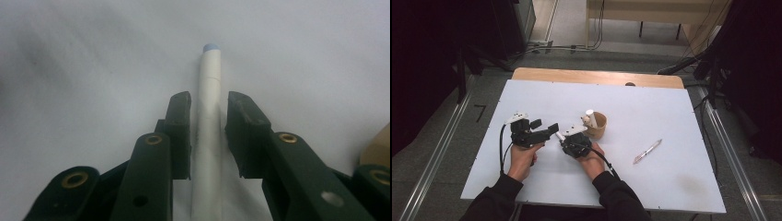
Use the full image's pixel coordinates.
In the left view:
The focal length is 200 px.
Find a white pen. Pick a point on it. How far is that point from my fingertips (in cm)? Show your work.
Where the fingertips would meet: at (210, 125), depth ≈ 11.2 cm
White pen: at (211, 68), depth ≈ 11.4 cm
Forward = object depth - fingertip depth = 11.4 - 11.2 = 0.2 cm
Right of the fingertips ≈ 0.1 cm
Down from the fingertips ≈ -3.3 cm
Straight-line distance = sqrt(forward^2 + right^2 + down^2) = sqrt(0.2^2 + 0.1^2 + (-3.3)^2) = 3.3 cm
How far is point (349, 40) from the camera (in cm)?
14.0
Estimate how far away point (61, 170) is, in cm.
9.7
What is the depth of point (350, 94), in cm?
11.8
